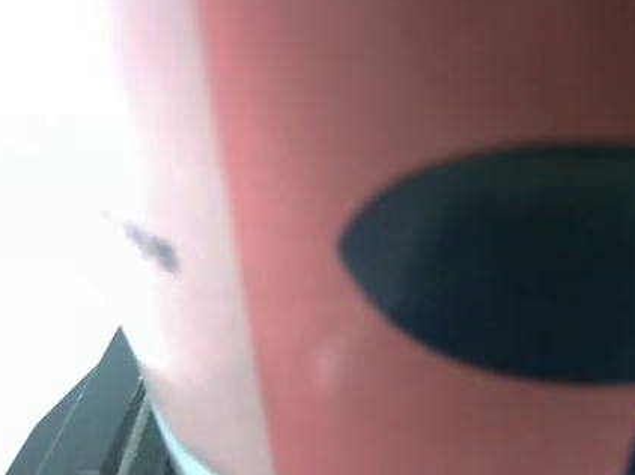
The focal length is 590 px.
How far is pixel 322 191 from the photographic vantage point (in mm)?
61

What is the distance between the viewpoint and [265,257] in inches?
2.57

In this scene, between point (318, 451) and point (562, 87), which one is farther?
point (318, 451)

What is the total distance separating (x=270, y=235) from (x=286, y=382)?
1.9cm

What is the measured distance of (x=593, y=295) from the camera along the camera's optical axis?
5.9cm

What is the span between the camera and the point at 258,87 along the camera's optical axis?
5.8cm

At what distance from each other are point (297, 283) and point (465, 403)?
2.4 centimetres

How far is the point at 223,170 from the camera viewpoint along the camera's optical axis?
6.3 cm

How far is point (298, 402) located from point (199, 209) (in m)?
0.03

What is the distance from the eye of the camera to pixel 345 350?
67mm

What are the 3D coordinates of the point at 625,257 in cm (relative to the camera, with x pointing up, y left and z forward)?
(-0.2, -3.1, 5.7)

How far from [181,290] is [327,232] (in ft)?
0.07

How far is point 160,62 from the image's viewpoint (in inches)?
2.44

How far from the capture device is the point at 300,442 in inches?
2.89

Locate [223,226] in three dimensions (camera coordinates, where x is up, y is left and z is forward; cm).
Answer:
(0.1, 1.0, 6.6)

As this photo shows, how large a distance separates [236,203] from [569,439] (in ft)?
0.15

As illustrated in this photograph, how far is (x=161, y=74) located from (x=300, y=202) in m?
0.02

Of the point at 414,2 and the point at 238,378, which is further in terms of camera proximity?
the point at 238,378

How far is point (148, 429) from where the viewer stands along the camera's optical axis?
0.231 ft

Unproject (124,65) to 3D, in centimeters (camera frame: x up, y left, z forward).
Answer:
(1.9, 2.1, 6.5)
